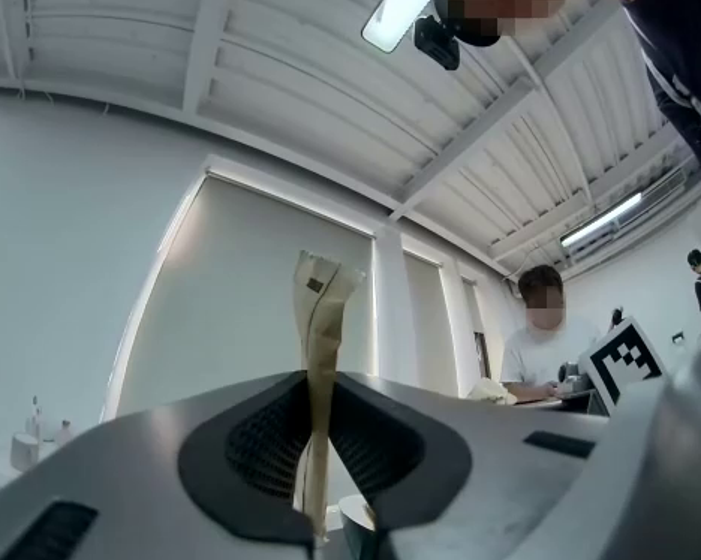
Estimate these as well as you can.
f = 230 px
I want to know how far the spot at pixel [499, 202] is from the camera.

Approximately 2.361 m.

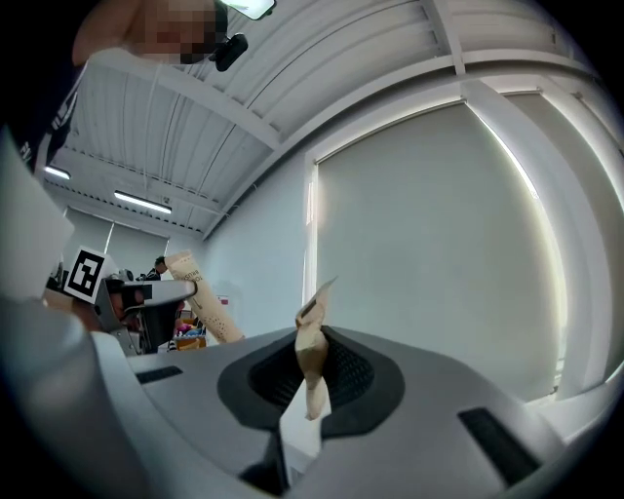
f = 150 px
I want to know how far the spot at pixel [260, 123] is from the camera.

Approximately 1.268 m.

